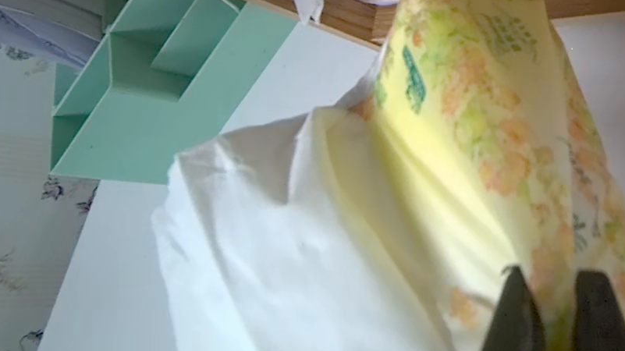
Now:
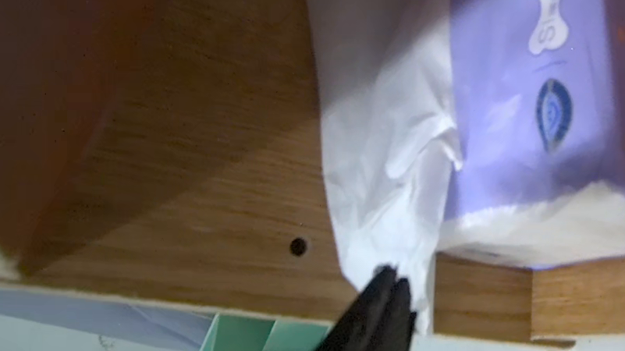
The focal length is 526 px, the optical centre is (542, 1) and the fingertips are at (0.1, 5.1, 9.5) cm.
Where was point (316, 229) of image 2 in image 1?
out of view
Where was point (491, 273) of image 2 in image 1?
[353, 3]
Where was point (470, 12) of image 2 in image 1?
out of view
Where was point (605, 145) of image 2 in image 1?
out of view
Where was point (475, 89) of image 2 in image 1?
out of view
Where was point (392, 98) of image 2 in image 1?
out of view
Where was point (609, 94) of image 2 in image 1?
out of view
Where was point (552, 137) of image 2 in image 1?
out of view
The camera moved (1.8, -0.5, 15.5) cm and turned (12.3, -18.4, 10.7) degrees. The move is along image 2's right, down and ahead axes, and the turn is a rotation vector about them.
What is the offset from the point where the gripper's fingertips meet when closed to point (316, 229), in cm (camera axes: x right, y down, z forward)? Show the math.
In image 1: out of view, so can't triangulate
Estimated depth ~ 16.6 cm
Right of the camera ~ -7.2 cm
Down from the camera ~ 6.7 cm
From the fingertips = (right, down, depth) - fingertips = (-7.2, 6.7, 16.6) - (0.1, 5.1, 9.5) = (-7.3, 1.6, 7.1) cm
Between the fingers? no
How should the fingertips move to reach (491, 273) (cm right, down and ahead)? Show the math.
In image 1: (353, 3)
Lens distortion: small, but non-square pixels can throw off triangulation
Estimated depth ~ 18.9 cm
Right of the camera ~ -1.8 cm
Down from the camera ~ 9.1 cm
From the fingertips = (right, down, depth) - fingertips = (-1.8, 9.1, 18.9) - (0.1, 5.1, 9.5) = (-1.9, 4.0, 9.4) cm
Between the fingers? no
